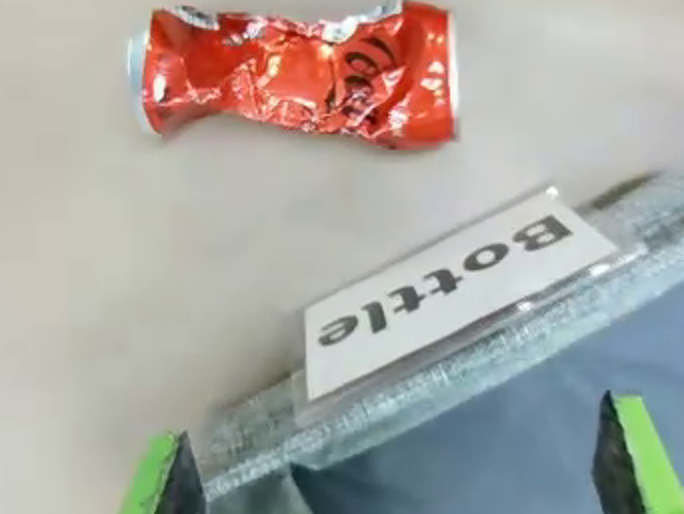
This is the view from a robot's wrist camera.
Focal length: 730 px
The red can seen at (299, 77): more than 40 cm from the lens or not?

nope

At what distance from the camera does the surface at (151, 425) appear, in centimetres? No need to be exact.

The camera is 30 cm from the surface at (151, 425).

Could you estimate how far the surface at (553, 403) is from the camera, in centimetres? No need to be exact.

That's 29 cm.

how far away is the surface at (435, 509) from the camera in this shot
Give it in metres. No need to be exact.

0.30 m, roughly.

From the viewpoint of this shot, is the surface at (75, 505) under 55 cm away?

yep

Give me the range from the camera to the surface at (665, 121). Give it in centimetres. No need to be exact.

Close to 29 cm.

